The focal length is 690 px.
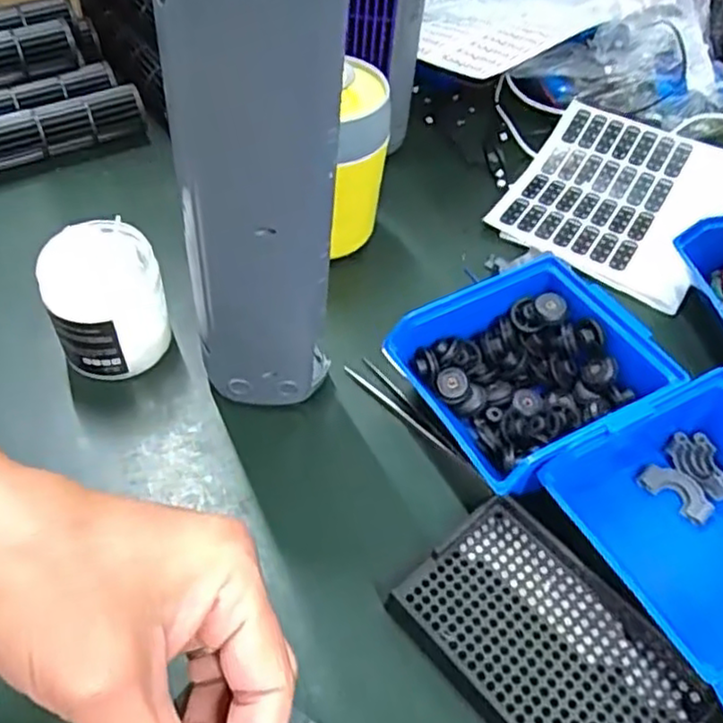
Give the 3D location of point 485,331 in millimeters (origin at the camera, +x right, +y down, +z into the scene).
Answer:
(80, -21, 466)

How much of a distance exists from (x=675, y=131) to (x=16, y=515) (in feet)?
2.07

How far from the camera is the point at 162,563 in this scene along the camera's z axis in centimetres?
22.0

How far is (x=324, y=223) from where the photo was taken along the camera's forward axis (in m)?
0.36

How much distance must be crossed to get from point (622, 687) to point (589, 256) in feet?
1.04

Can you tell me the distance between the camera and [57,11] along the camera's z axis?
605 millimetres

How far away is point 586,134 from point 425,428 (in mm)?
355

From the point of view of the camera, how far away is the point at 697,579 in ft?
1.34

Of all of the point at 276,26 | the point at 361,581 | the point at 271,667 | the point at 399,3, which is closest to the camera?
the point at 271,667

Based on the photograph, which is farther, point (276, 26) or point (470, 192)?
point (470, 192)

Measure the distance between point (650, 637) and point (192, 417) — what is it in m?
0.28

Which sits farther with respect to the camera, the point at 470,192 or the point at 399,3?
the point at 470,192

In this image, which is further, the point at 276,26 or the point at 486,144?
the point at 486,144

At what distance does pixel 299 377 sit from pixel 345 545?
10.3 cm

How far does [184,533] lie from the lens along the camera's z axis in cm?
22.8

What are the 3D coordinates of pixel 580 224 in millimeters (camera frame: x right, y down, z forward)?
(179, -114, 581)

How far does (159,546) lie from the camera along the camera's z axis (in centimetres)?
22.2

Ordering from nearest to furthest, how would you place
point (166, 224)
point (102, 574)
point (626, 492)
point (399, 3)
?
point (102, 574) < point (626, 492) < point (399, 3) < point (166, 224)

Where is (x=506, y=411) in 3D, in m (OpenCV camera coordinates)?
(0.089, 0.030, 0.446)

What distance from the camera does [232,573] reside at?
232 millimetres

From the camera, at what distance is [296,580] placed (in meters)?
0.40

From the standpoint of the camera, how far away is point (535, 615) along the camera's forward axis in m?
0.38

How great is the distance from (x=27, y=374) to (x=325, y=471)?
28.7 centimetres
